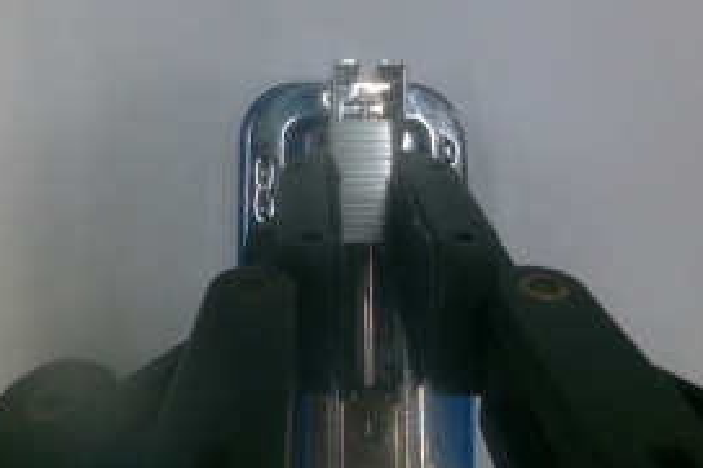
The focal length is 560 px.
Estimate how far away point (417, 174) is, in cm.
9.3
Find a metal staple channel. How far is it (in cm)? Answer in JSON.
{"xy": [360, 179], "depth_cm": 9.7}
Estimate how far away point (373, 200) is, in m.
0.096
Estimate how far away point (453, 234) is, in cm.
7.6
